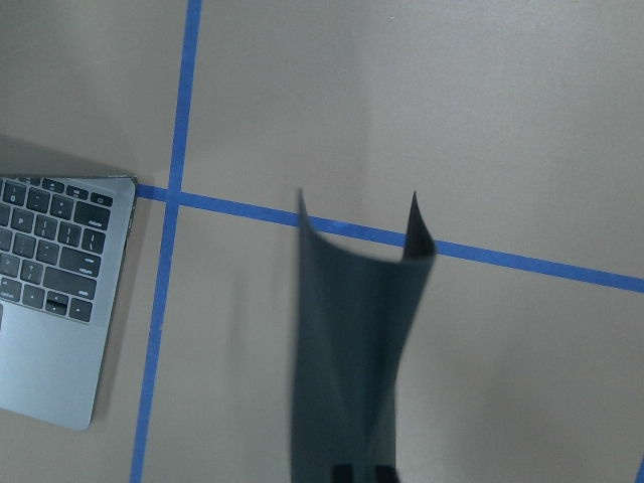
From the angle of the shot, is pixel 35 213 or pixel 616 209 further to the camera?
pixel 35 213

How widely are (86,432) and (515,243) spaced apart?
37.8 centimetres

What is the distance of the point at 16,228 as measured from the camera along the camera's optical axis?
1.165 ft

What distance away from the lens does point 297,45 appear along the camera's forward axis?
0.326m

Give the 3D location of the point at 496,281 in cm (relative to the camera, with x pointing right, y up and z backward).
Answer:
(12.9, -3.1, -34.3)

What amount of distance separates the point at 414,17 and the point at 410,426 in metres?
0.303

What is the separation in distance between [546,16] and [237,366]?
1.108 ft

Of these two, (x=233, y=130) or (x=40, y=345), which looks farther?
(x=40, y=345)

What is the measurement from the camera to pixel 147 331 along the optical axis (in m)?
0.370

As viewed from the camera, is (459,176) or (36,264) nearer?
(459,176)

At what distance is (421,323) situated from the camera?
35.2cm

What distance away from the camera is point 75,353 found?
370 mm

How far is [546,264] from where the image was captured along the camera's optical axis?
33.8 centimetres

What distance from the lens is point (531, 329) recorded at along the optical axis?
0.347 m

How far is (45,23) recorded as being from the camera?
0.336m

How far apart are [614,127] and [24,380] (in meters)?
0.489

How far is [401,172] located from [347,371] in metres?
0.174

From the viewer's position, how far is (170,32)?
0.331m

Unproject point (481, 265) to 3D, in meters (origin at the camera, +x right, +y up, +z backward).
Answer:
(0.117, -0.019, -0.342)

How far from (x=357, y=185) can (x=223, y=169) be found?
0.327 ft

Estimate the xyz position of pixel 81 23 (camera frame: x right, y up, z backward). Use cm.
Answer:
(-17.5, 15.7, -33.5)
